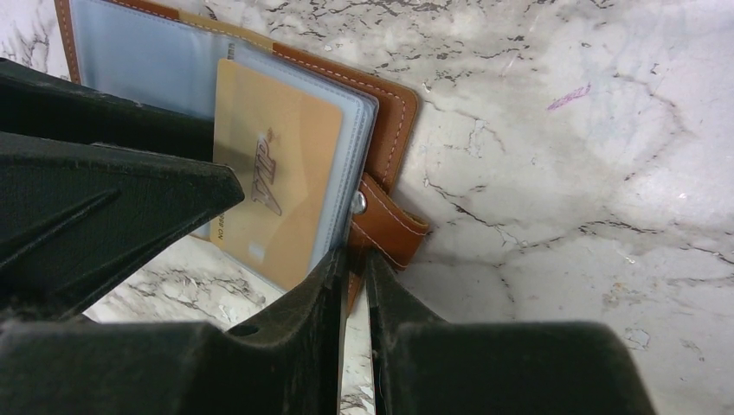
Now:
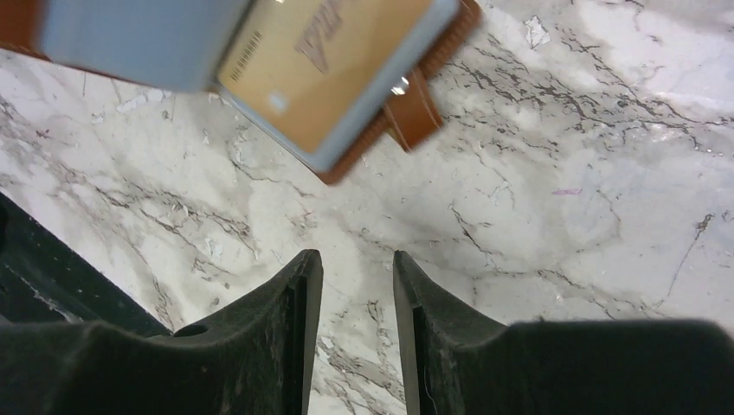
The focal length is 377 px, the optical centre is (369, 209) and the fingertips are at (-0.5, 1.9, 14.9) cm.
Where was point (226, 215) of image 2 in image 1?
[224, 276]
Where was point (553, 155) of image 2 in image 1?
[524, 55]
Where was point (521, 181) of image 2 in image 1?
[497, 110]
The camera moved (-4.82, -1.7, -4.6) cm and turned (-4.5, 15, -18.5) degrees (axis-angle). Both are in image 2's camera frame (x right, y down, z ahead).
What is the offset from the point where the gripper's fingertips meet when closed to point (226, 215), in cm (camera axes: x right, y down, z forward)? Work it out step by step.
Same point in image 1: (224, 276)
Lens distortion: small
Corrected for the turn = (224, 276) rotated by (4.5, -15, 18.5) degrees = (86, 180)
Parallax in x = 86 - 226 = -140 px
Pixels from centre = 86 - 369 = -283 px
Depth = (focal length * move right - pixels from centre * move ahead) / parallax = (377 * (-4.82) - (-283) * (-4.6)) / (-140) = (-1817.14 - 1301.8) / (-140) = -3118.94 / (-140) = 22.3 cm
Right of the camera = (x - centre x) * depth / focal length = (226 - 369) * 22.3 / 377 = -8.5 cm
Down from the camera = (y - centre y) * depth / focal length = (215 - 209) * 22.3 / 377 = 0.4 cm
From the fingertips = (right, down, depth) - fingertips = (-8.5, 0.4, 22.3) - (-0.5, 1.9, 14.9) = (-8.0, -1.5, 7.4) cm
Would the fingertips close on that exact spot? no
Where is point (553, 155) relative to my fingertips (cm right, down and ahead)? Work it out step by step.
Same point in image 1: (524, 55)
Lens distortion: small
Corrected for the turn = (524, 55) rotated by (4.5, -15, 18.5) degrees = (464, 74)
Parallax in x = 464 - 553 = -89 px
Pixels from centre = 464 - 369 = 95 px
Depth = (focal length * move right - pixels from centre * move ahead) / parallax = (377 * (-4.82) - 95 * (-4.6)) / (-89) = (-1817.14 - (-437)) / (-89) = -1380.14 / (-89) = 15.5 cm
Right of the camera = (x - centre x) * depth / focal length = (553 - 369) * 15.5 / 377 = 7.6 cm
Down from the camera = (y - centre y) * depth / focal length = (155 - 209) * 15.5 / 377 = -2.2 cm
From the fingertips = (right, down, depth) - fingertips = (7.6, -2.2, 15.5) - (-0.5, 1.9, 14.9) = (8.1, -4.1, 0.6) cm
Would the fingertips close on that exact spot? no
